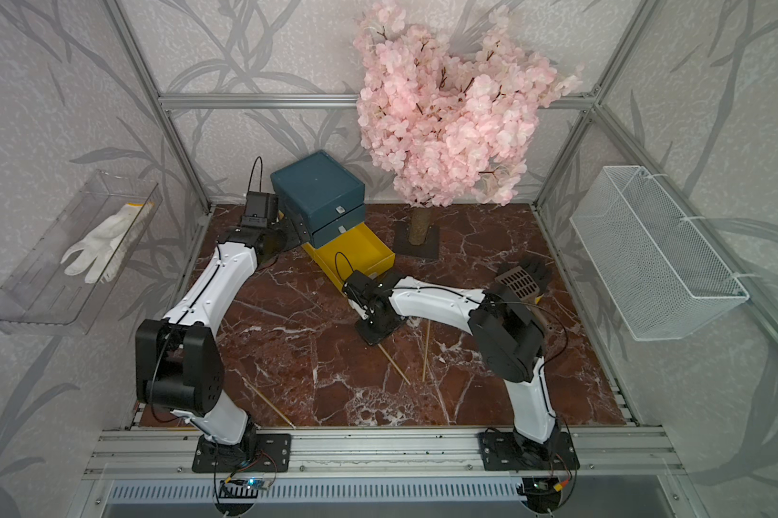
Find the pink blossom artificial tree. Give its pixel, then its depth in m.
(449, 132), 0.636 m
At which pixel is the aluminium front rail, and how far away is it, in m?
(114, 454), 0.763 m
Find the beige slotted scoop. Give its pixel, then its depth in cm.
(519, 285), 98.0 cm
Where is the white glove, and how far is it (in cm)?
(103, 252), 68.6 cm
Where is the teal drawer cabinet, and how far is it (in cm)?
(331, 196), 93.5 cm
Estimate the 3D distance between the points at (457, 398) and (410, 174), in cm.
53.4
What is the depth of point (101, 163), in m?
0.783
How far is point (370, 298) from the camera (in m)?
0.699
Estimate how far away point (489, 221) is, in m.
1.187
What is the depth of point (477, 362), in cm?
88.1
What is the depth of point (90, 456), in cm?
75.1
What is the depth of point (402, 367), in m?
0.871
